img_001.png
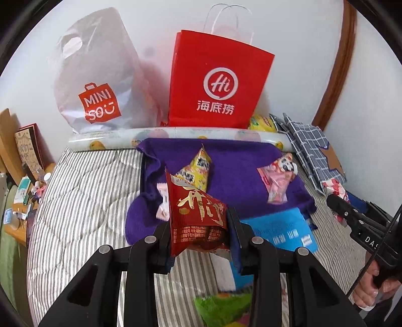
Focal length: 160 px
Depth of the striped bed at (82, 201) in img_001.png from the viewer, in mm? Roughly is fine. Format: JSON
{"result_mm": 211}
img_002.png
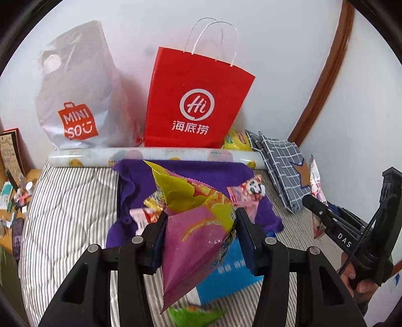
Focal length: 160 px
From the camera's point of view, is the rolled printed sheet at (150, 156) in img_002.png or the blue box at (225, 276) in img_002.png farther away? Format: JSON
{"result": "rolled printed sheet"}
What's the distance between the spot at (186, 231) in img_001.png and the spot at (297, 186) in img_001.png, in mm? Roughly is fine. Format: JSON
{"result_mm": 312}
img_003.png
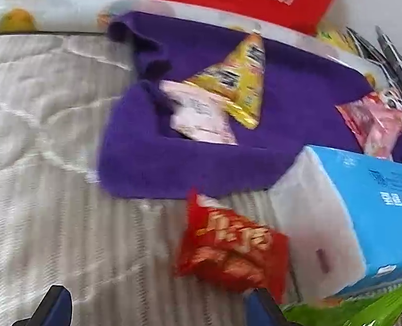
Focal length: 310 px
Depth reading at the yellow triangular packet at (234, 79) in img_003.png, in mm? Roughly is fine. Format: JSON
{"result_mm": 261}
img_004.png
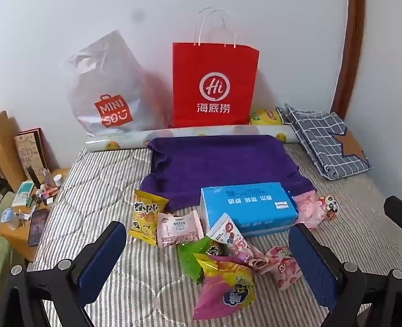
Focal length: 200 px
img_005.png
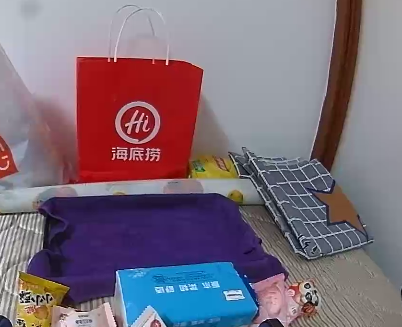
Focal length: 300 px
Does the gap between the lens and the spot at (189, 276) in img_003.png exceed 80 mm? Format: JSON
{"result": true}
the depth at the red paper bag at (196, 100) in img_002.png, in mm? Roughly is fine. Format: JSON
{"result_mm": 334}
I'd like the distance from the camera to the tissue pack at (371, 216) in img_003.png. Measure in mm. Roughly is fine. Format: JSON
{"result_mm": 154}
